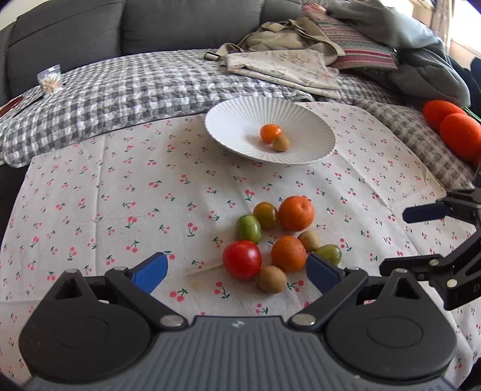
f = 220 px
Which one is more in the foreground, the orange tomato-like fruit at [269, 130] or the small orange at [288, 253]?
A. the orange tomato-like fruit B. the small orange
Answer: B
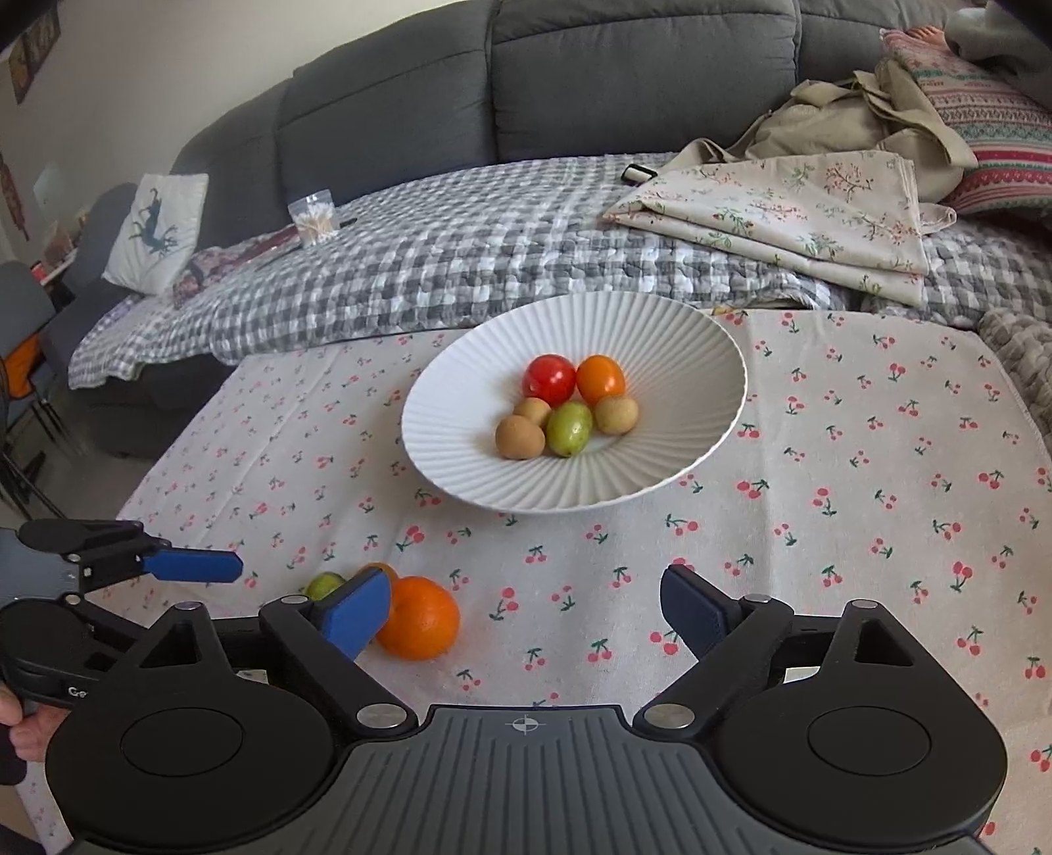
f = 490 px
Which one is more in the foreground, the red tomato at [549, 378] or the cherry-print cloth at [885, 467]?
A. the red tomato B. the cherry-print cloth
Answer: B
